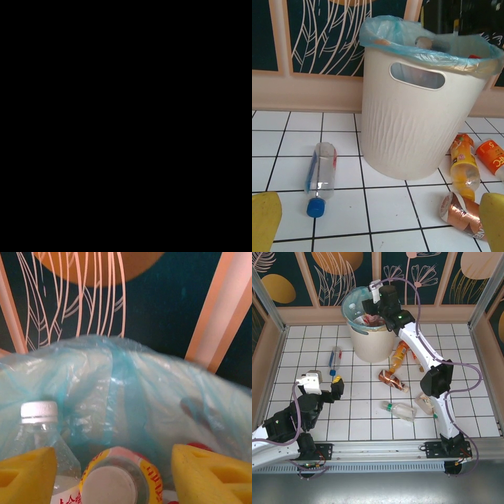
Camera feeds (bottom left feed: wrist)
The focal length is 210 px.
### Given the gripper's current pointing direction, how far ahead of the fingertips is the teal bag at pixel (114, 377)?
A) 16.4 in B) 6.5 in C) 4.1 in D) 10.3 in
C)

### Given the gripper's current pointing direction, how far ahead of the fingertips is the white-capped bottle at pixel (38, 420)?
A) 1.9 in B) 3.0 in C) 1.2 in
B)

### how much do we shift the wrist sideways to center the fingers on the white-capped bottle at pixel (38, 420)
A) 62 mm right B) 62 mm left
B)

